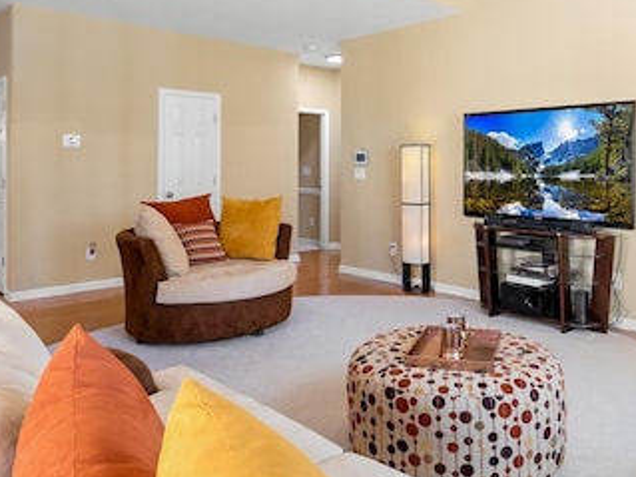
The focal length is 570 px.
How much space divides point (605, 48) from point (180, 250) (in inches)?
132

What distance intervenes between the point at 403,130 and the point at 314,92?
2778 mm

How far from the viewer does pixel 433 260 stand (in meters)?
5.38

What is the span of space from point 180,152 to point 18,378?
509 centimetres

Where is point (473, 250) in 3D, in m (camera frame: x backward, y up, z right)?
(-4.97, -0.11, 1.39)

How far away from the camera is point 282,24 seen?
5.53m

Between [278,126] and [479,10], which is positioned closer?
[479,10]

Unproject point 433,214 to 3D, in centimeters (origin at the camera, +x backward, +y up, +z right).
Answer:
(-530, 23, 110)

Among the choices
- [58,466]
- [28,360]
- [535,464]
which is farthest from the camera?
[535,464]

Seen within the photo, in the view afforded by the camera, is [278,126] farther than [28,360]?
Yes

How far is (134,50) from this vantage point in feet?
19.2

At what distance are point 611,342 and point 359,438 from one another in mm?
2257

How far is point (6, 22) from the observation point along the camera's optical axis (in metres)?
5.39

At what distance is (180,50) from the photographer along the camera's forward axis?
6.10m

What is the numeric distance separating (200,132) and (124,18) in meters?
1.30

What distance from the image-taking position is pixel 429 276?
17.4ft

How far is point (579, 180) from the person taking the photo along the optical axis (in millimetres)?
4027

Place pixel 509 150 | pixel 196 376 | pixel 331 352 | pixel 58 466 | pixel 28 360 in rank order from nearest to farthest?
pixel 58 466
pixel 28 360
pixel 196 376
pixel 331 352
pixel 509 150

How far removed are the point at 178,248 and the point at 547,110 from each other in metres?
2.87

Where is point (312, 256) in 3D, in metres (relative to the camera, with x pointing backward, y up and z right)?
(-7.52, -0.21, -0.03)

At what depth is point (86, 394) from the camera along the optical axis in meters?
1.05

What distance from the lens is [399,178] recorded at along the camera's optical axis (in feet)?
18.5

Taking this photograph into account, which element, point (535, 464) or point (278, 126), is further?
point (278, 126)
